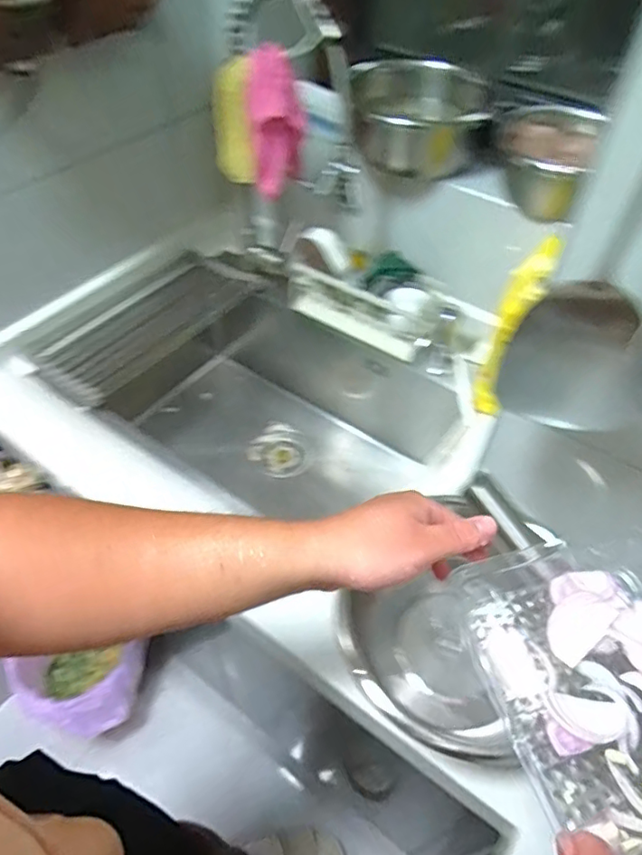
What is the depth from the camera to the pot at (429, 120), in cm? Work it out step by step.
Edge pixels: (352, 115), (491, 115)
True size parallel to the image plane ≈ 19.7 cm
Size in the image = 491 - 352 = 139 px
Focal length ≈ 570 px
Depth = focal length * true size / size in the image = 570 * 19.7 / 139 = 80.8 cm
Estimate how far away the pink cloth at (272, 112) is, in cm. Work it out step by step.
Edge pixels: (262, 45), (279, 196)
True size parallel to the image plane ≈ 19.5 cm
Size in the image = sqrt((279 - 262)^2 + (196 - 45)^2) = 152 px
Depth = focal length * true size / size in the image = 570 * 19.5 / 152 = 73.1 cm
